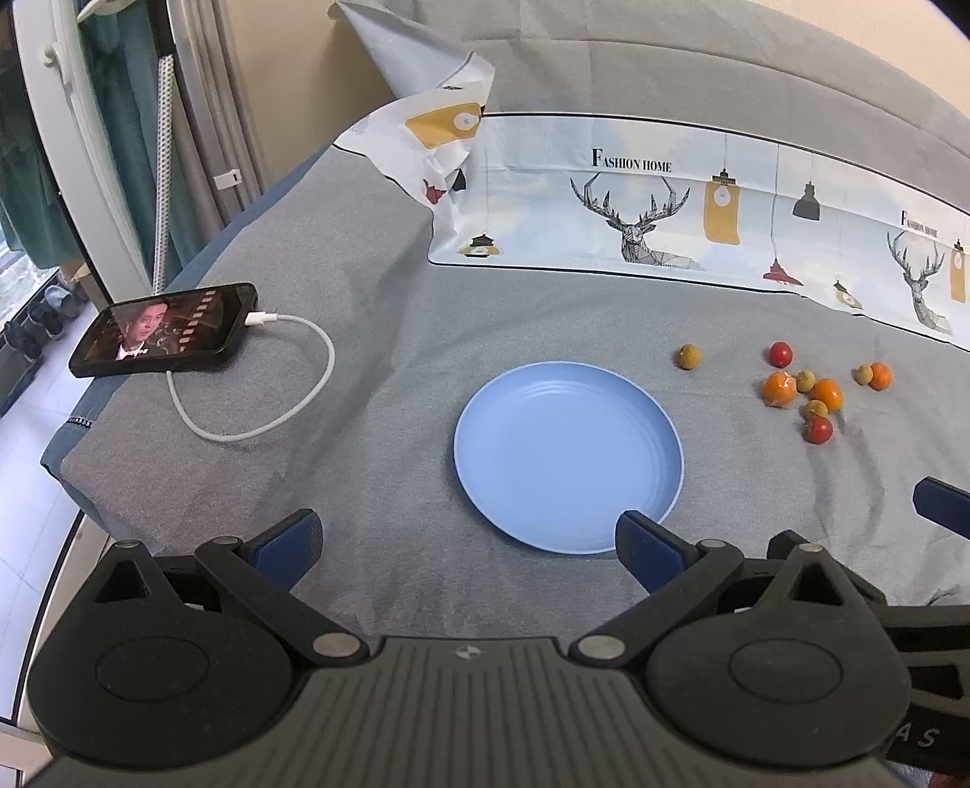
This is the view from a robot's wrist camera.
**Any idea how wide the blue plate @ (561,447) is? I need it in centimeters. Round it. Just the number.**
20

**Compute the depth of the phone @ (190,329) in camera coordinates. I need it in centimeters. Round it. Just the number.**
26

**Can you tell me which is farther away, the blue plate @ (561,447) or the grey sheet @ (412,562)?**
blue plate

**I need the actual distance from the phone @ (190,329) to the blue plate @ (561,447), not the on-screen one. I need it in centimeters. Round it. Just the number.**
31

